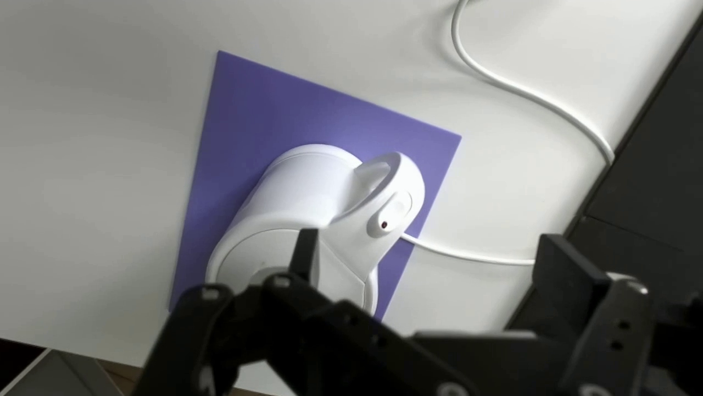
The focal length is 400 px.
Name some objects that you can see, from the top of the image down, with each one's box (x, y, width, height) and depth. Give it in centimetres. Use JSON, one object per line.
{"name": "purple square mat", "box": [170, 51, 291, 267], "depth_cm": 41.4}
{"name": "white electric kettle", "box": [207, 145, 218, 167], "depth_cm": 26.6}

